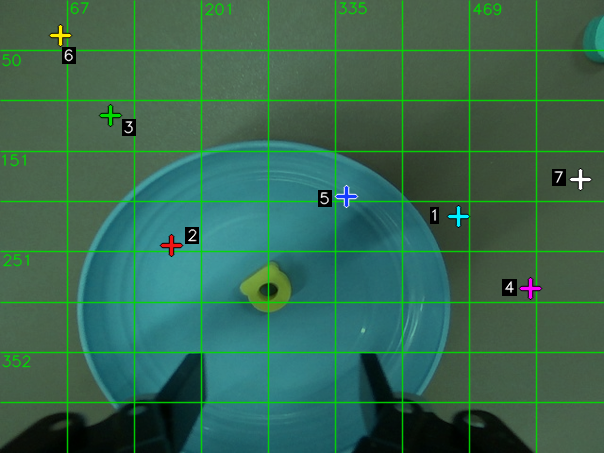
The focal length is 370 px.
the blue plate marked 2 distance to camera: 7.9 inches
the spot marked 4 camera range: 9.0 inches
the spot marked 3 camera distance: 7.4 inches
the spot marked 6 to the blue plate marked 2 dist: 4.5 inches
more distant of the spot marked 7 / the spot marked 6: the spot marked 7
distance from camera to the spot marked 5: 7.6 inches
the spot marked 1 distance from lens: 8.4 inches
